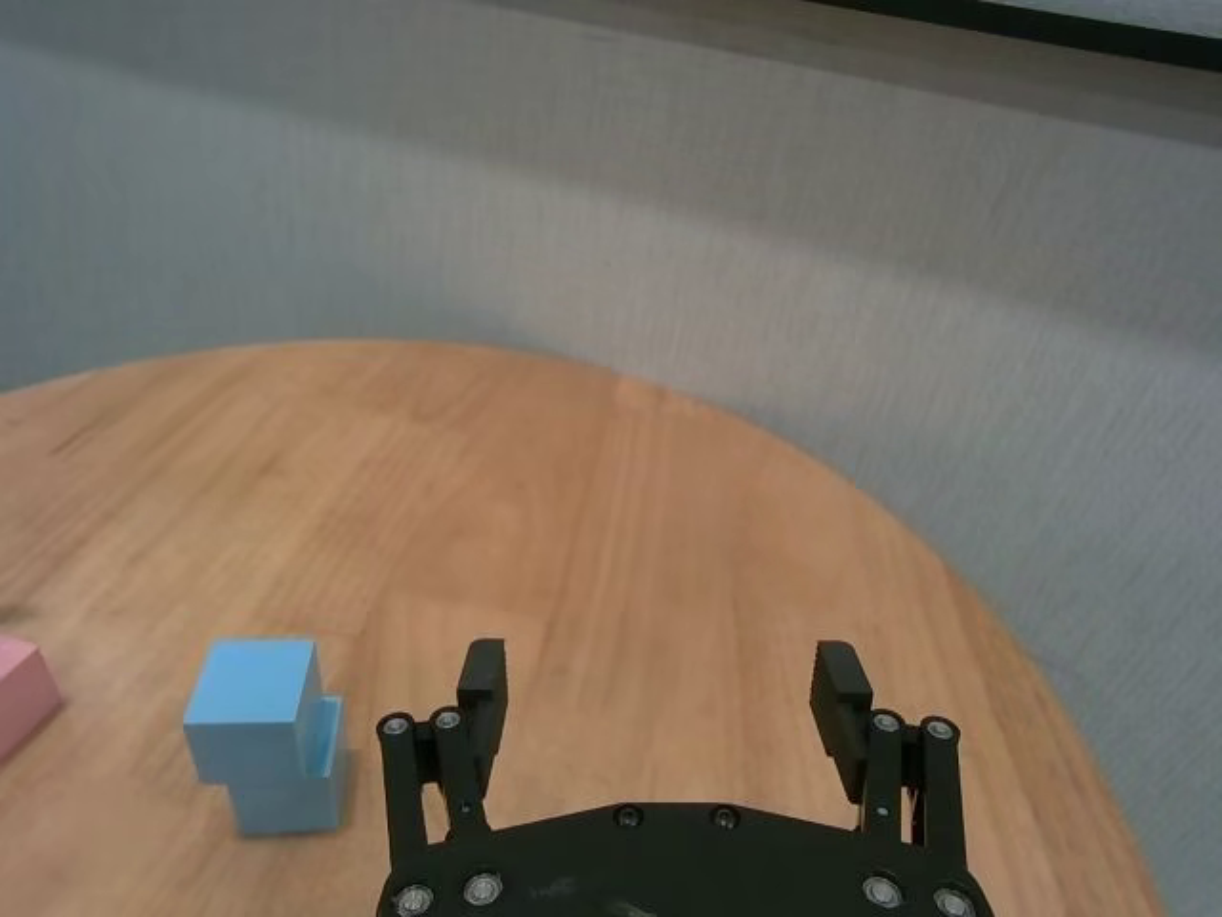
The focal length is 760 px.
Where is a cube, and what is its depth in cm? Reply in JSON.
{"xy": [252, 711], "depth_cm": 21.0}
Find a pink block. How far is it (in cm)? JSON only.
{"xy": [27, 686], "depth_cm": 25.2}
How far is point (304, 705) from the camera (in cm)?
22.3
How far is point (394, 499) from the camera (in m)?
0.388
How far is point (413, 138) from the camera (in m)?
0.505
